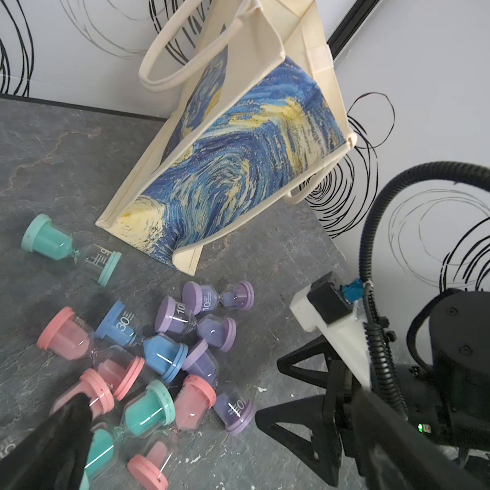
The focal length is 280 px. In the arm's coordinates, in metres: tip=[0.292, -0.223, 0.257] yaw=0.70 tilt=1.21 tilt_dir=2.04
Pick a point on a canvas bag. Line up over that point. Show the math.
Canvas bag: at (255, 135)
Going straight down, the gripper lands at: (82, 454)
Offset right in the image: about 0.069 m
Offset up in the image: about 0.262 m
Image right, in the arm's axes = (cos(yaw), sin(yaw)) = (cos(0.70), sin(0.70)) = (0.765, 0.644)
Image up, in the arm's axes = (-sin(yaw), cos(yaw)) = (-0.644, 0.765)
Move = offset right * image right + offset up * image up = 0.069 * (0.765, 0.644) + 0.262 * (-0.644, 0.765) = (-0.116, 0.245) m
New position = tip + move = (0.292, -0.223) + (-0.116, 0.245) = (0.176, 0.022) m
Distance to move = sqrt((-0.116)^2 + 0.245^2) = 0.271 m
Lined up already (within 0.02 m)? 0.271 >= 0.02, so no
